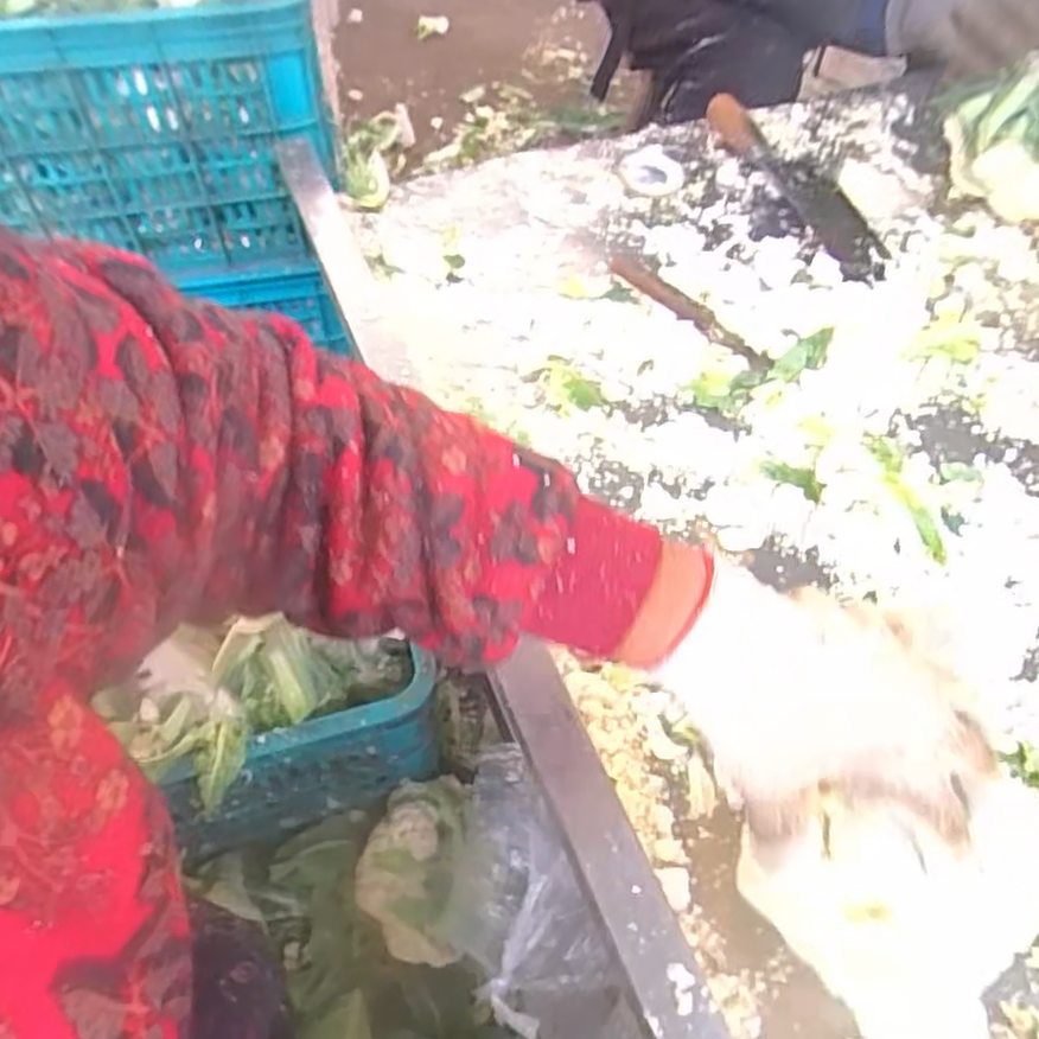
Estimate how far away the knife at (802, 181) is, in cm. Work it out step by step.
Edges: (713, 97), (883, 275)
Actual span parallel to the image plane ≈ 25.0 cm
Span in the image = √((883 - 713)² + (275 - 97)²) = 246 px
Focal length ≈ 830 px
Distance from the camera = focal length × actual span / span in the image = 830 × 25.0 / 246 = 84.3 cm
